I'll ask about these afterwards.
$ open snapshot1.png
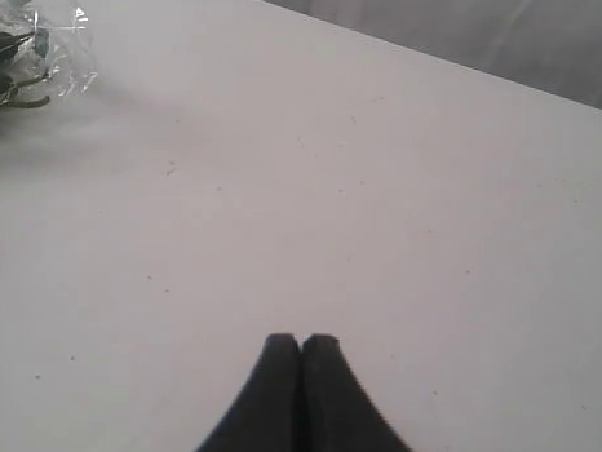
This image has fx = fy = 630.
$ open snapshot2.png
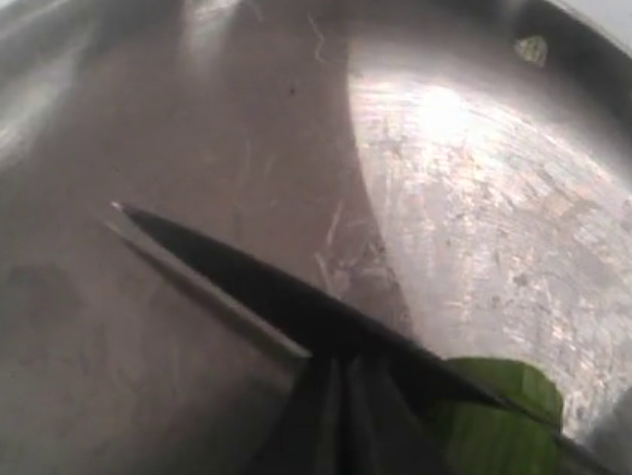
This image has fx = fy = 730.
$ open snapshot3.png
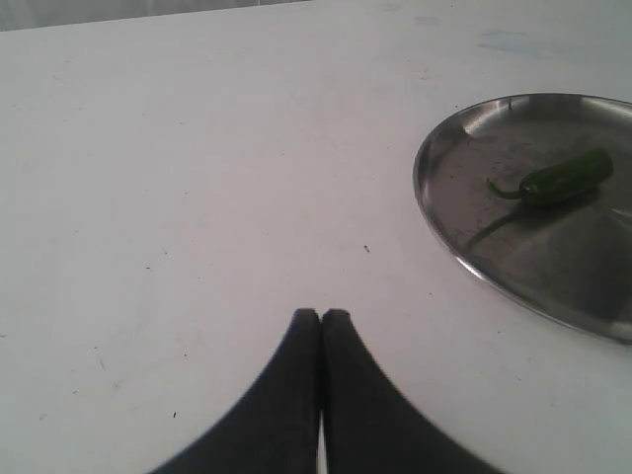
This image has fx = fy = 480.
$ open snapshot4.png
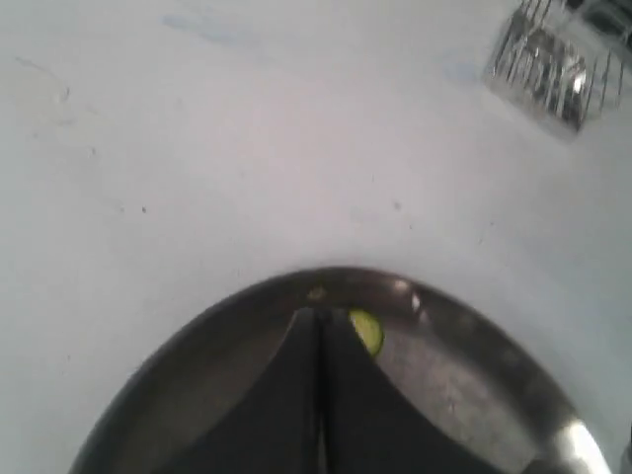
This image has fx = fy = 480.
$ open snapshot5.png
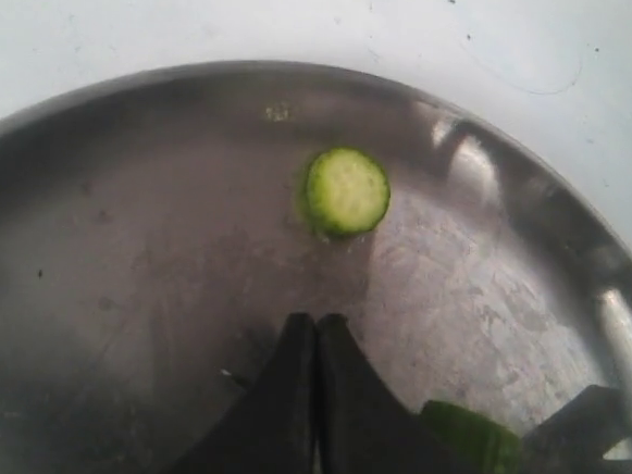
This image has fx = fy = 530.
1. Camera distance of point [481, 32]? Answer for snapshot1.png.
I'd say 71.4 cm.
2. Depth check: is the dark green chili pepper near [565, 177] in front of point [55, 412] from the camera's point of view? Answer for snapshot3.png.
No.
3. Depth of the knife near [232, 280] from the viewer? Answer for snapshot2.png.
The depth is 13.5 cm.
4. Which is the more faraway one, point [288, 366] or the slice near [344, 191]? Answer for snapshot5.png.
The slice near [344, 191] is further.
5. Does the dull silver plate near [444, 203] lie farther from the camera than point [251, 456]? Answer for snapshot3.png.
Yes.
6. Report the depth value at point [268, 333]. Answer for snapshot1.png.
Approximately 39.0 cm.
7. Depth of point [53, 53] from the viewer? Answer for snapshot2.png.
That's 13.1 cm.
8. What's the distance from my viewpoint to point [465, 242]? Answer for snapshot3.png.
It's roughly 31.2 cm from the lens.
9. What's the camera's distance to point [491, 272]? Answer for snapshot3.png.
I'd estimate 29.2 cm.
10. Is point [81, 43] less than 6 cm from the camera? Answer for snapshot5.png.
No.
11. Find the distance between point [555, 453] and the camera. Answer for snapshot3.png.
About 21.4 cm from the camera.
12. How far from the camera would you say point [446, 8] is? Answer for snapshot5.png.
I'd estimate 18.8 cm.
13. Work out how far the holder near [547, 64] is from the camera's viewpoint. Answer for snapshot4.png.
Somewhere near 48.7 cm.
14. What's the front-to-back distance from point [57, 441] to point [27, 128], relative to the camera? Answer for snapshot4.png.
Point [27, 128] is farther by 6.0 cm.
